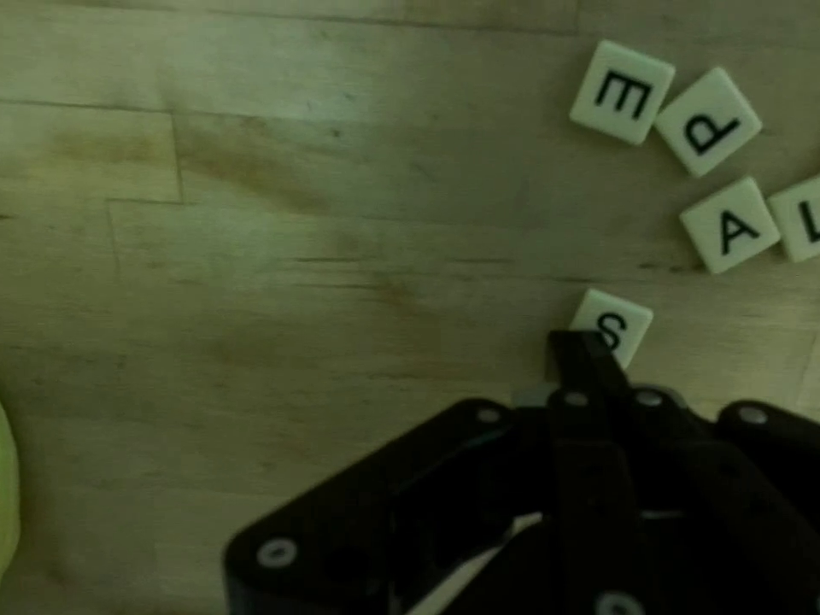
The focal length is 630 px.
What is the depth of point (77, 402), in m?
0.19
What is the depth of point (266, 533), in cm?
8.9
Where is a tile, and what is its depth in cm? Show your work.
Position in the image: (627, 79)
Edges: (584, 78), (660, 108)
Size in pixels = sqrt((660 - 584)^2 + (108 - 78)^2) = 82 px
True size ≈ 1.9 cm
Distance from the camera = focal length * true size / size in pixels = 630 * 1.9 / 82 = 14.6 cm
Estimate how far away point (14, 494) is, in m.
0.20
